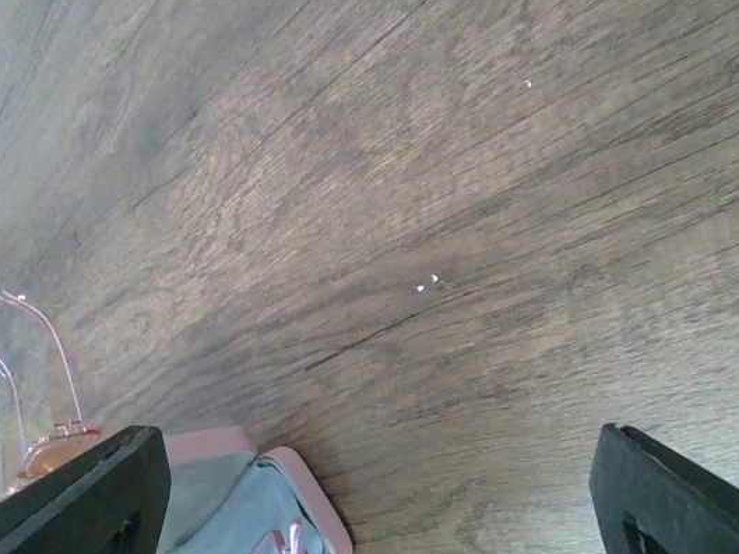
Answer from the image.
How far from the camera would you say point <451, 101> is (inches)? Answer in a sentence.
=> In camera coordinates, point <451, 101> has a depth of 8.2 inches.
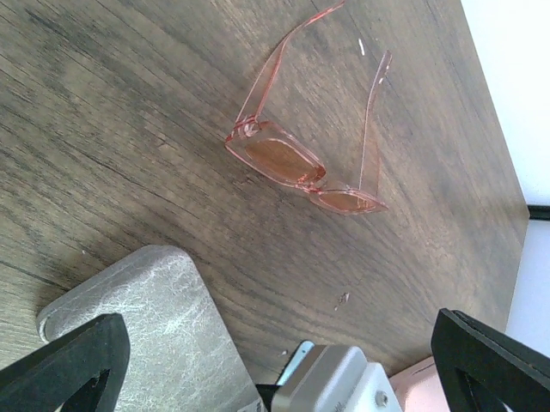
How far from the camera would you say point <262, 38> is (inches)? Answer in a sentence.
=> In camera coordinates, point <262, 38> has a depth of 9.0 inches.
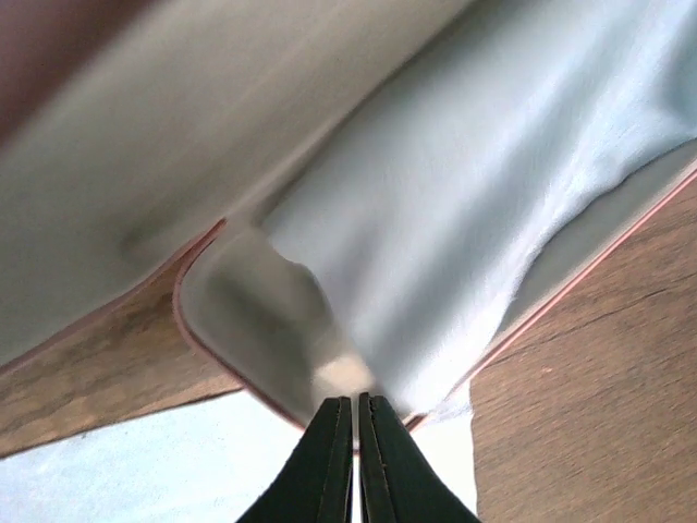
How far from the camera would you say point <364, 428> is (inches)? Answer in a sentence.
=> In camera coordinates, point <364, 428> has a depth of 3.0 inches.
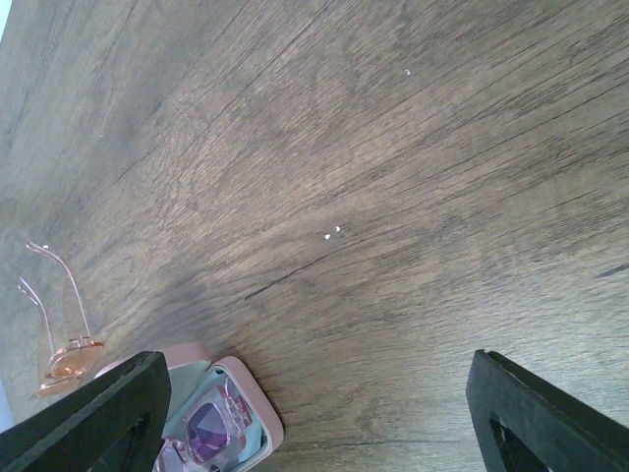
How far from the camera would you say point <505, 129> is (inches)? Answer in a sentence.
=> In camera coordinates, point <505, 129> has a depth of 5.9 inches.
